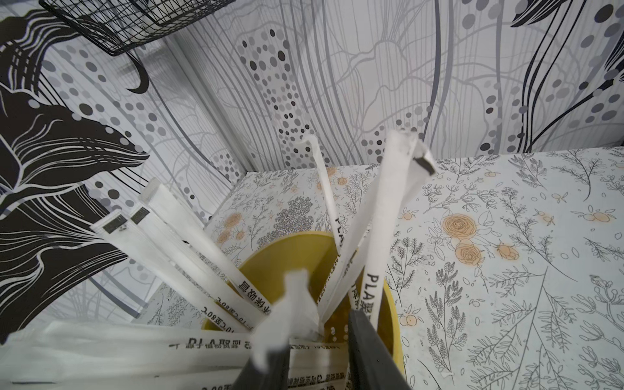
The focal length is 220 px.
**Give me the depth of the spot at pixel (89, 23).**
33.7 centimeters

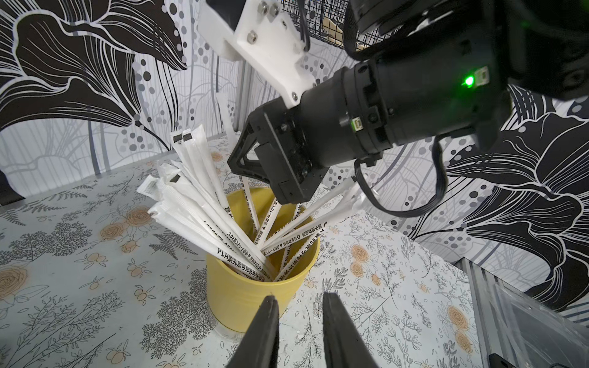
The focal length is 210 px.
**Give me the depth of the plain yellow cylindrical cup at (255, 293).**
18.0 centimeters

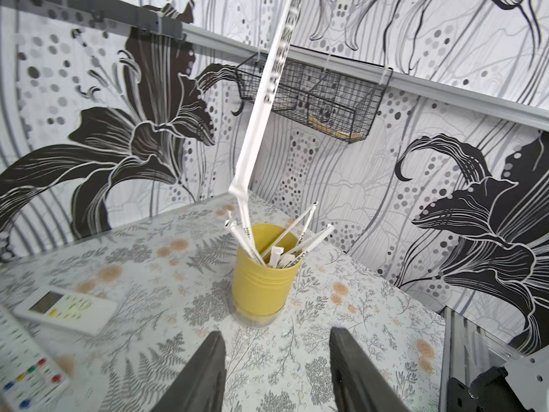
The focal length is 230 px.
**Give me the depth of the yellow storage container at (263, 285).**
37.5 centimeters

